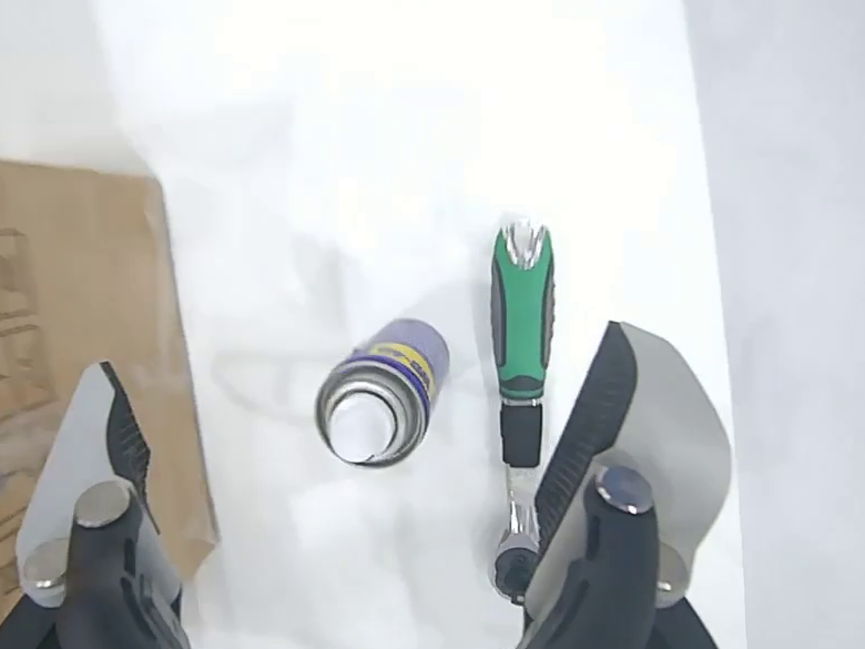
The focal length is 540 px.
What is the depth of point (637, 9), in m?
0.23
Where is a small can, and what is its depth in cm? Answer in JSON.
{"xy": [375, 403], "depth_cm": 18.2}
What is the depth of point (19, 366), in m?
0.21
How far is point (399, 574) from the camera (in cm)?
32.3
